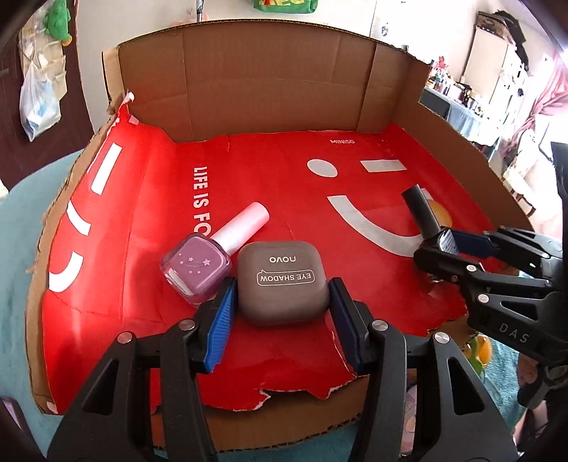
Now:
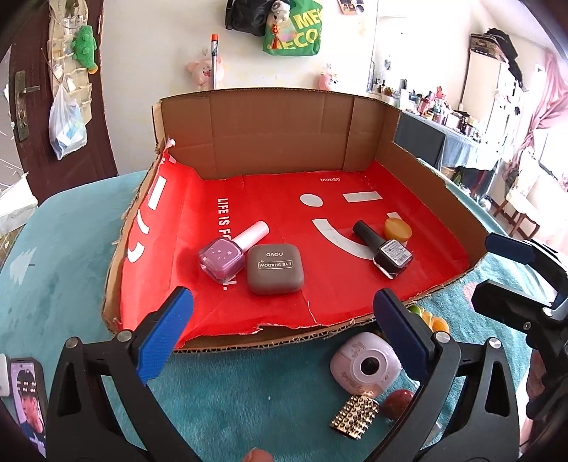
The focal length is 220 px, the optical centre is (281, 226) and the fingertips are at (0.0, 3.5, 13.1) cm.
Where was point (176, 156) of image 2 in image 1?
[138, 114]
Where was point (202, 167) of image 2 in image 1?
[172, 127]
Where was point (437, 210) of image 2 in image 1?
[475, 192]
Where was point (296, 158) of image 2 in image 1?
[299, 113]
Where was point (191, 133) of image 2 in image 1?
[157, 83]
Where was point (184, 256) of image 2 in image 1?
[142, 263]
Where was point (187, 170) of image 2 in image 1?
[152, 131]
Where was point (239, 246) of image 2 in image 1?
[223, 248]
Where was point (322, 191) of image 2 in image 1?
[334, 156]
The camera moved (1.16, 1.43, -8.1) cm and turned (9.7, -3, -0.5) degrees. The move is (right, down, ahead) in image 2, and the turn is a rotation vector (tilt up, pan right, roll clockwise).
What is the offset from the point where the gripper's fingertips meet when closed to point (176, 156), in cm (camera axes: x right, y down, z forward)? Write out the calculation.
Match in image 1: (138, 114)
Lens distortion: too large to triangulate
Estimated depth ≈ 28.3 cm
Right of the camera ≈ -15.3 cm
Down from the camera ≈ -10.3 cm
From the fingertips = (right, down, depth) − fingertips = (-15.3, -10.3, 28.3) − (0.0, 3.5, 13.1) = (-15.3, -13.8, 15.2) cm
Is that point where the fingertips would close? no
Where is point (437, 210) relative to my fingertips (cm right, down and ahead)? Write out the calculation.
Match in image 1: (475, 192)
Lens distortion: too large to triangulate
Estimated depth ≈ 24.6 cm
Right of the camera ≈ 21.4 cm
Down from the camera ≈ -2.2 cm
From the fingertips = (right, down, depth) − fingertips = (21.4, -2.2, 24.6) − (0.0, 3.5, 13.1) = (21.4, -5.7, 11.5) cm
Is that point where the fingertips would close? no
